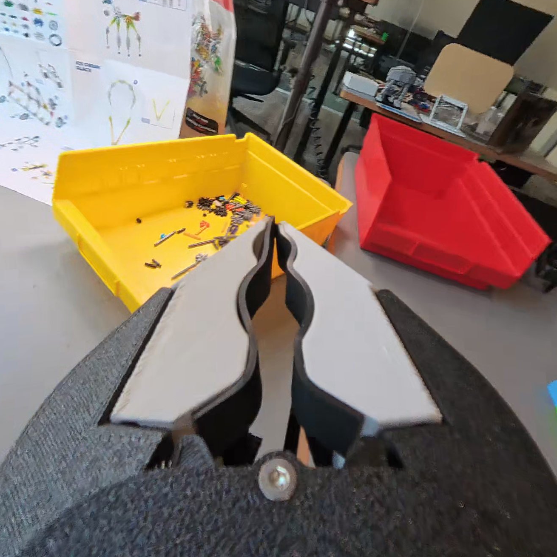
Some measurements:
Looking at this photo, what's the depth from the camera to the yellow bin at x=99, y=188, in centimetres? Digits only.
39.9
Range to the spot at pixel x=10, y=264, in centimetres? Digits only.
35.8
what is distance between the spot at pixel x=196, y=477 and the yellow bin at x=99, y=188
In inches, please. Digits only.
16.6
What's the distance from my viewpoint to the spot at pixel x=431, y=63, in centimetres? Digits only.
247.1
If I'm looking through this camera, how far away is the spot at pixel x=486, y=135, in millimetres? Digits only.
1741
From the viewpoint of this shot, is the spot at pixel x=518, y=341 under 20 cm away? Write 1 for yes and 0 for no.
0
